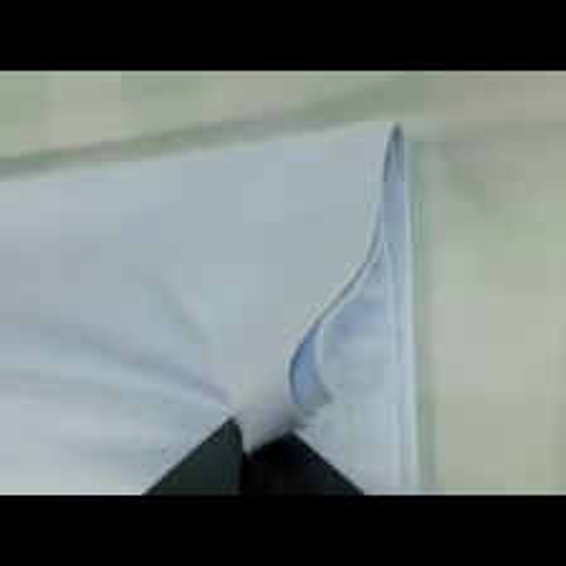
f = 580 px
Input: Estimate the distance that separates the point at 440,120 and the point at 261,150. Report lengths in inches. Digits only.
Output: 2.6
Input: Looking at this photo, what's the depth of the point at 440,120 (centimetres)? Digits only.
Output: 18.7
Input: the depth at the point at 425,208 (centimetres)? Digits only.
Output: 19.8
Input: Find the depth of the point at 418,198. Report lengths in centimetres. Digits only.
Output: 19.8
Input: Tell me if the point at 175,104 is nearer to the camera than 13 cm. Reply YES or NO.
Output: NO.
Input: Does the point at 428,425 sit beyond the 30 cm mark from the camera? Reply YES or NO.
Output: NO.
